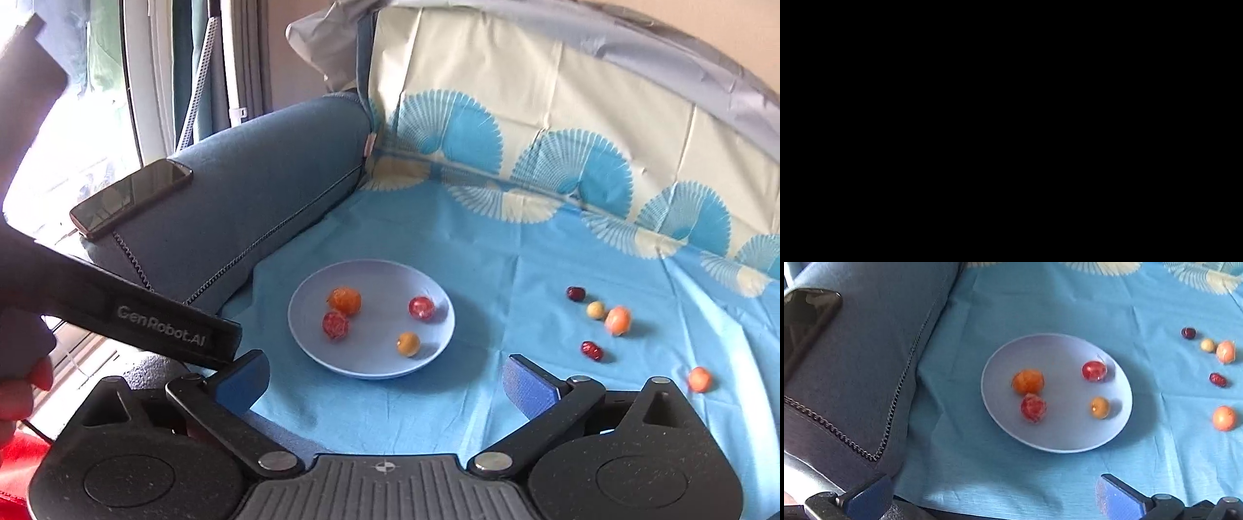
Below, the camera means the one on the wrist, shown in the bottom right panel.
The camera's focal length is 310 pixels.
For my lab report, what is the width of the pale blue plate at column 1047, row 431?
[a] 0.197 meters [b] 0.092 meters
a

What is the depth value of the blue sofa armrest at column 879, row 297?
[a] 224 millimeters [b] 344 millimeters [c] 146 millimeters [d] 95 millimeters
b

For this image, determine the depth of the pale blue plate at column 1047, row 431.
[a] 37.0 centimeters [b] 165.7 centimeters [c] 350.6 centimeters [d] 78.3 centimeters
a

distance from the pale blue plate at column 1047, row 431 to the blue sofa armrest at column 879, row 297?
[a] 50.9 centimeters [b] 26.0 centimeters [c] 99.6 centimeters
b

